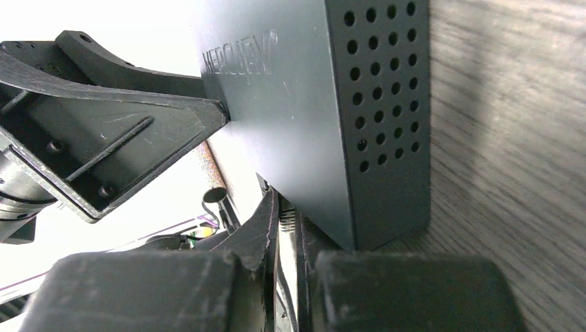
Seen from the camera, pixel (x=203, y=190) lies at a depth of 74.7 cm.
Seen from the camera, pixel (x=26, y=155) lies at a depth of 13.7 cm.
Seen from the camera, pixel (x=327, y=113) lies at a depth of 6.6 cm.
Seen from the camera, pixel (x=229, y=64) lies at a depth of 12.5 cm.
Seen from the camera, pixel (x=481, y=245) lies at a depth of 6.9 cm.
